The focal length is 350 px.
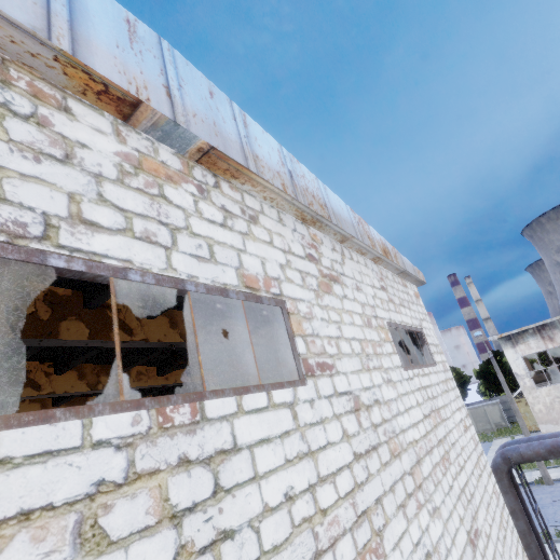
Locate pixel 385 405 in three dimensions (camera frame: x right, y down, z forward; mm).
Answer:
(1663, 1967, 5253)

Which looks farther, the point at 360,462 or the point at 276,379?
the point at 276,379

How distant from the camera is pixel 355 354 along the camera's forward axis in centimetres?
517

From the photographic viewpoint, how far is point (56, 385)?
10.3 meters

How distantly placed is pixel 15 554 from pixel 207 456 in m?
1.14

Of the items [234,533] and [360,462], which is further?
[360,462]

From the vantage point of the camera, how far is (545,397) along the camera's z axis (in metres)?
25.2

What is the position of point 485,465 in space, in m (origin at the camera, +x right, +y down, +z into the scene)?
(5.32, 4.82, 8.50)

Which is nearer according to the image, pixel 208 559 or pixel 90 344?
pixel 208 559

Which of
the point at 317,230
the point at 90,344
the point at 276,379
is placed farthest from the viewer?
the point at 276,379

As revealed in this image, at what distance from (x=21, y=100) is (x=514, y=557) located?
37.0ft

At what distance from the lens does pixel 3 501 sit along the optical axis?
1.59 m

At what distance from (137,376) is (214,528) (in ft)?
36.7

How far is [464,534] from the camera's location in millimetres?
5554

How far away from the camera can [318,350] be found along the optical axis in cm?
436

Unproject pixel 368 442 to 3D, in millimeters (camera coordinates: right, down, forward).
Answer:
(1154, 2120, 4345)

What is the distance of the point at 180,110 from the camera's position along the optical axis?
3626 millimetres

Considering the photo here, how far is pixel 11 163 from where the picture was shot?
7.63ft

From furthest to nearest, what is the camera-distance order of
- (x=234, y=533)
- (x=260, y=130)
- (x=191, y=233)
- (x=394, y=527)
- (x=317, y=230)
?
(x=317, y=230) → (x=260, y=130) → (x=394, y=527) → (x=191, y=233) → (x=234, y=533)

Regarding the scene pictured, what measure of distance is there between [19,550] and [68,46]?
322cm

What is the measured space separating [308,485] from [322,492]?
229 millimetres

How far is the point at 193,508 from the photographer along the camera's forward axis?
2.23 m

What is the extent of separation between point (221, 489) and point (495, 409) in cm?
5137
